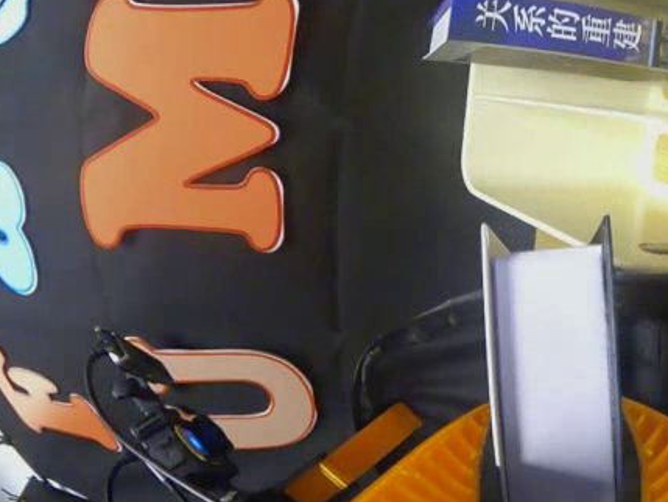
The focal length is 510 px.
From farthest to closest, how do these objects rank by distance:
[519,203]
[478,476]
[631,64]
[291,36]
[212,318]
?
[212,318]
[291,36]
[519,203]
[631,64]
[478,476]

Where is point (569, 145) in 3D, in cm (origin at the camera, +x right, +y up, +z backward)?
(19.9, 10.3, -38.5)

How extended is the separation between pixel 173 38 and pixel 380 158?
33.5cm

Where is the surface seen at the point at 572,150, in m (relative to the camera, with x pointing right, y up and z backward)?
(0.202, 0.099, -0.385)

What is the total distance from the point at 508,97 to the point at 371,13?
304mm

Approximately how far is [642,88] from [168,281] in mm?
658

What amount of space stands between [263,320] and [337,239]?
17.6cm

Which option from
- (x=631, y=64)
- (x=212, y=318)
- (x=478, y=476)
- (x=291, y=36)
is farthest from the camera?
(x=212, y=318)

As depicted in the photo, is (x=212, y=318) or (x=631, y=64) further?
(x=212, y=318)

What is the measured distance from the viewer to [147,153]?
0.634 meters

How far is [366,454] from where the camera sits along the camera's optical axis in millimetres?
303

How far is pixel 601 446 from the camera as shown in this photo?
0.102 metres

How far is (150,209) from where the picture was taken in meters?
0.663

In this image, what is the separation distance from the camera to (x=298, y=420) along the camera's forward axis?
794 millimetres

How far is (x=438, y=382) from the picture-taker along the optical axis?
12.52 inches

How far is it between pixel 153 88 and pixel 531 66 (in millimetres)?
497

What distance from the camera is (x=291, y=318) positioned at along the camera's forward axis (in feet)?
2.353

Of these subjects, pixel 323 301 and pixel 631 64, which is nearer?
pixel 631 64

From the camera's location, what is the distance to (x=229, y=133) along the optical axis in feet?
2.018

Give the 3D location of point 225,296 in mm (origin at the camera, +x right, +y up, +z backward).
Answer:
(-162, -75, -713)

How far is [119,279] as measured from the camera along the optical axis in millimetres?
717

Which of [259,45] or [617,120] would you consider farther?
[259,45]

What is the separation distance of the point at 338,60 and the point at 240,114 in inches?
5.70
